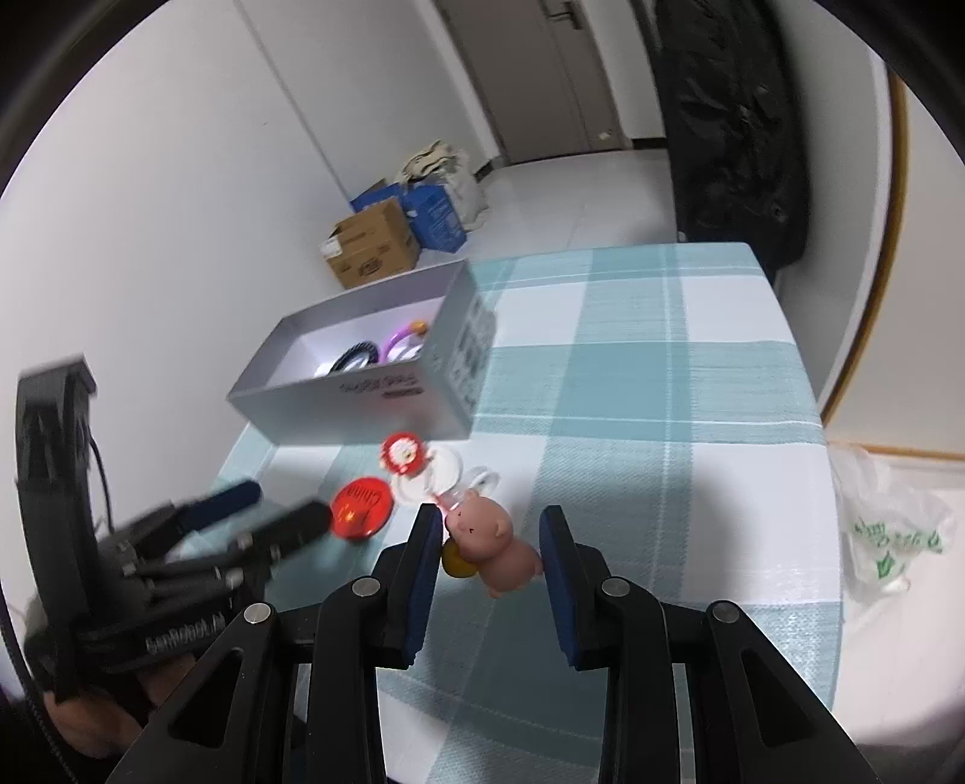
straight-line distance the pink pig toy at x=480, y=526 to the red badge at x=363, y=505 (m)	0.112
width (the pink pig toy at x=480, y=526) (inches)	0.7
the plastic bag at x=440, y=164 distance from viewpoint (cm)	120.5
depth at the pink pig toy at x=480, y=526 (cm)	10.9
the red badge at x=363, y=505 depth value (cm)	19.6
